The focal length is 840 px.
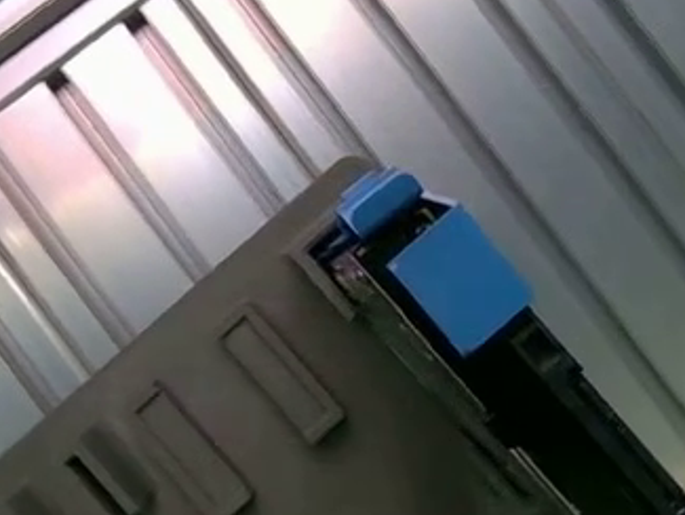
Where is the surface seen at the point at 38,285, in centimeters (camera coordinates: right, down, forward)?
(-12.1, 1.1, 32.9)

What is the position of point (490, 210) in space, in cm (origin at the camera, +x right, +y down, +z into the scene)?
(5.9, -1.9, 33.7)

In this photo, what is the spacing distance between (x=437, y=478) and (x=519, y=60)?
170 millimetres

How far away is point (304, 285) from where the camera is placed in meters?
0.325

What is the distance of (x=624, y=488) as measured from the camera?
182 mm

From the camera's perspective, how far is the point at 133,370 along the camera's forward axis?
0.323 meters

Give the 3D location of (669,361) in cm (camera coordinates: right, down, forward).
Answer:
(13.2, 4.2, 34.0)

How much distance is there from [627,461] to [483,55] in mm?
199

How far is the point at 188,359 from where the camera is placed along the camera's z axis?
0.323 m

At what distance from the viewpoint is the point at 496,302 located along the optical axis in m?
0.177

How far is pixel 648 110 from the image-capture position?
34.1 centimetres

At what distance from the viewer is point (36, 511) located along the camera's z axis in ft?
1.027

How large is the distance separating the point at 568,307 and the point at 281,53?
6.06 inches

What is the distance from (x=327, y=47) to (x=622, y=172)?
130mm

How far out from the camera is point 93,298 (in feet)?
1.081

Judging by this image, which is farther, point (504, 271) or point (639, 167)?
point (639, 167)

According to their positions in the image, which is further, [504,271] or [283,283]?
[283,283]

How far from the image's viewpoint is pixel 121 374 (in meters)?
0.323

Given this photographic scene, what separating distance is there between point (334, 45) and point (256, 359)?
0.423 feet

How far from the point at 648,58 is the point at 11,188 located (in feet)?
0.862

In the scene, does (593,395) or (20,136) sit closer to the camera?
(593,395)
